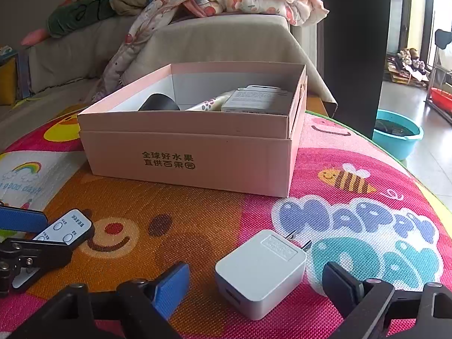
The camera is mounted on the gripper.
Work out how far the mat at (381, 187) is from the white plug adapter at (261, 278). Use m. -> The distance is about 0.156 m.
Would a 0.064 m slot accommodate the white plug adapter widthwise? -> yes
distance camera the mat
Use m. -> 0.233 m from the camera.
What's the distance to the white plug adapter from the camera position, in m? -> About 0.136 m.
